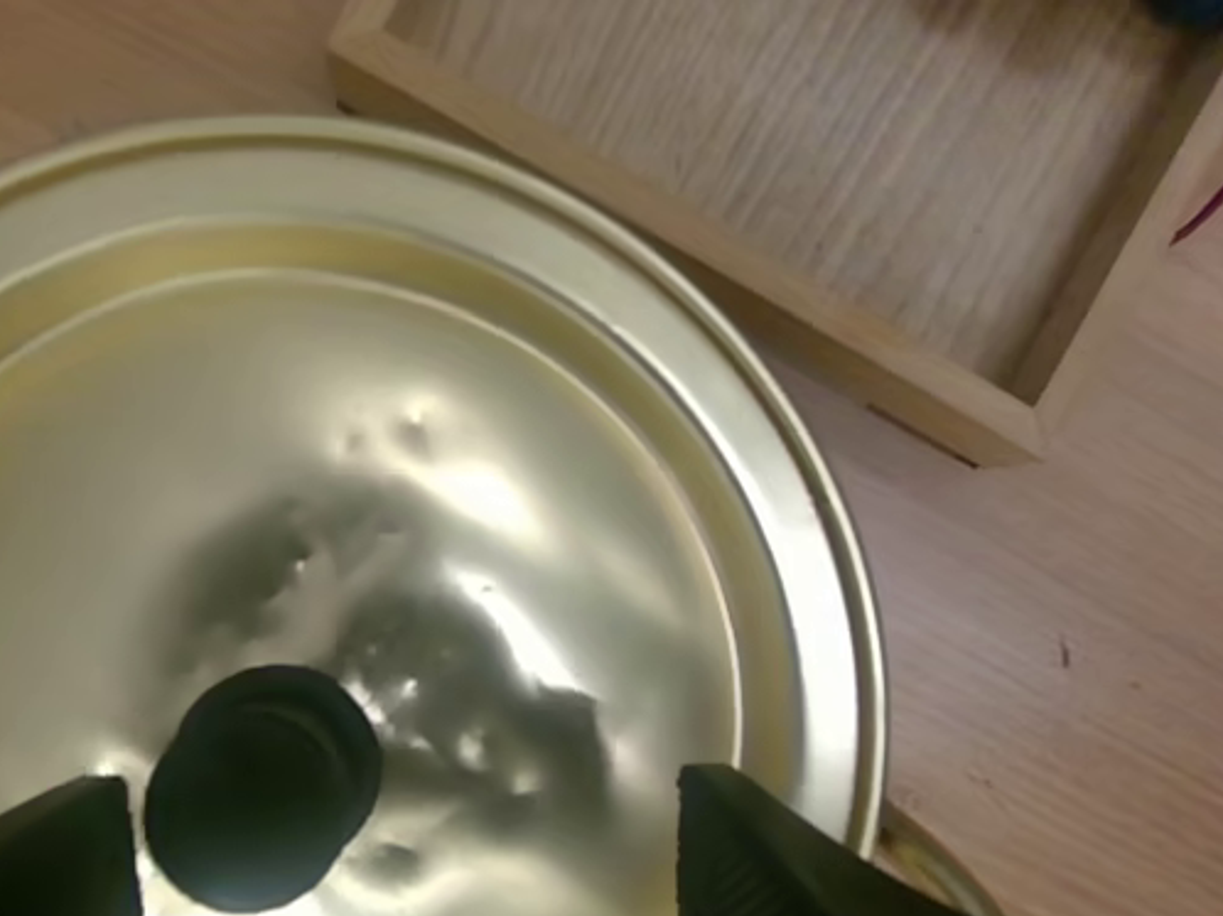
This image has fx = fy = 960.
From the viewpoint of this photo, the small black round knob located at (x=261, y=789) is 4.2 inches away.
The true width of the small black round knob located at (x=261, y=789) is 0.9 inches.
